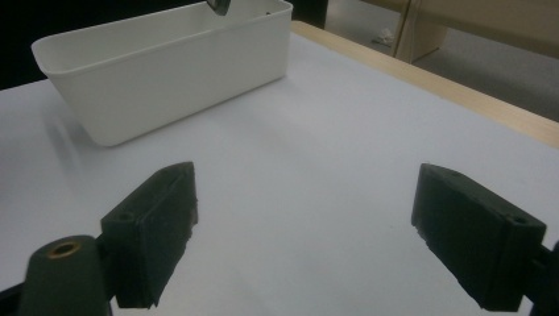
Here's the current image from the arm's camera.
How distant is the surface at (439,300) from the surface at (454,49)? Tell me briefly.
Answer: Looks like 2316 mm.
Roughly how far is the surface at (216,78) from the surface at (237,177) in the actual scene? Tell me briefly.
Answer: Roughly 130 mm.
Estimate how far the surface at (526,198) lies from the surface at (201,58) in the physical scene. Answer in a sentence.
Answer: It's about 347 mm.
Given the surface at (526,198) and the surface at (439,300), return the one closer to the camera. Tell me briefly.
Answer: Looks like the surface at (439,300).
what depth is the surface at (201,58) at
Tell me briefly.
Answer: Looks like 310 mm.
